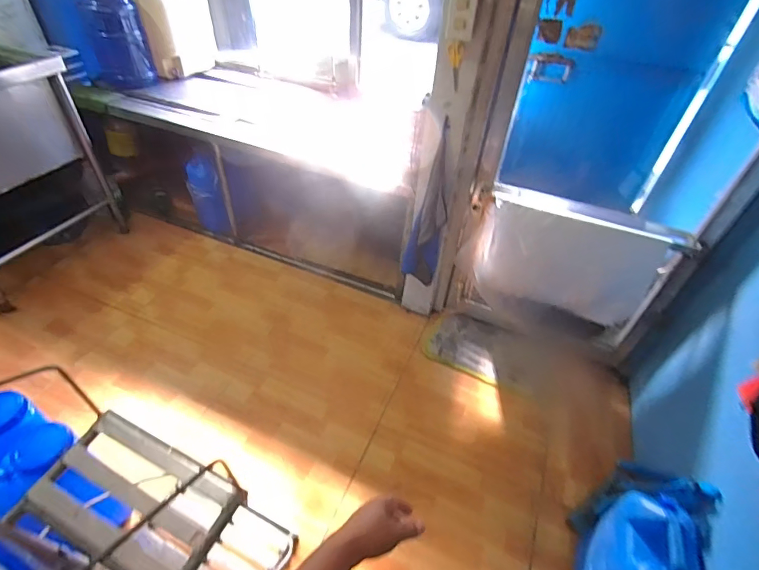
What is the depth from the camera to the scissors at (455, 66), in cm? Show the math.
Edge pixels: (455, 41), (455, 91)
Real span across the line of sight ~ 15.1 cm
Span in pixels = 91 - 41 = 50 px
Focal length ~ 410 px
Depth = focal length * real span / span in pixels = 410 * 15.1 / 50 = 123.8 cm
